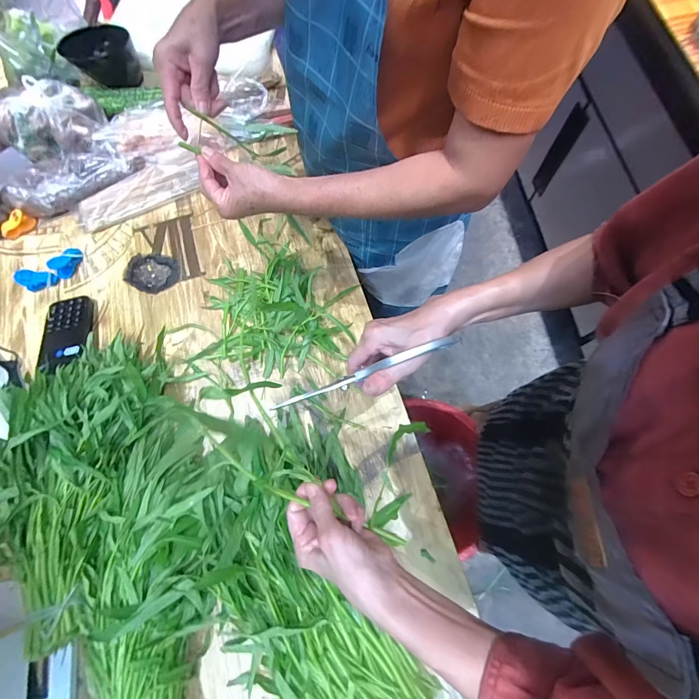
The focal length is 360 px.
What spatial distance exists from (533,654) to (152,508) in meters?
0.424

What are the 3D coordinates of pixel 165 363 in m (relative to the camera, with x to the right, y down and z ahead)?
(-0.298, 0.022, 0.579)

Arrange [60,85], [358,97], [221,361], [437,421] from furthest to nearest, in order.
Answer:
[437,421] → [60,85] → [221,361] → [358,97]

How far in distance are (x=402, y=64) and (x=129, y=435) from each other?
0.565m

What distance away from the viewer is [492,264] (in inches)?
53.20

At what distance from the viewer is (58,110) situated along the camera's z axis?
2.080 ft

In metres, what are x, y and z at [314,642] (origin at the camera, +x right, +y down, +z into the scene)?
(-0.042, 0.344, 0.432)

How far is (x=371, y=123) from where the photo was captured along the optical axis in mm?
373

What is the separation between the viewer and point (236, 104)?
0.680m

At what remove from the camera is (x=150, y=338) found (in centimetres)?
59.8

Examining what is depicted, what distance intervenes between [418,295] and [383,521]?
409mm

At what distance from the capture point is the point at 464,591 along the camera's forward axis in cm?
48.9

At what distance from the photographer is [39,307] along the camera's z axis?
2.033ft

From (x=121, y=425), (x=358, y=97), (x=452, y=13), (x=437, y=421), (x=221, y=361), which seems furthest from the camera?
(x=437, y=421)

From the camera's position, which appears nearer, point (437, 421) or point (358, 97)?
point (358, 97)

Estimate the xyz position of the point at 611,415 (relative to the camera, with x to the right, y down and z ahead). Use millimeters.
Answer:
(167, 42, 234)

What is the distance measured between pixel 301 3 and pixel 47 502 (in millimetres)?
634

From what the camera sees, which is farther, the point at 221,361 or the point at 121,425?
the point at 221,361

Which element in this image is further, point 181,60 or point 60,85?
point 60,85

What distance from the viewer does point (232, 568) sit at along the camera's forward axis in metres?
0.416

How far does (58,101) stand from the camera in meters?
0.645

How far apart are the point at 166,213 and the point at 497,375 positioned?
1.085 m

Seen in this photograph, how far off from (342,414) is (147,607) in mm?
324
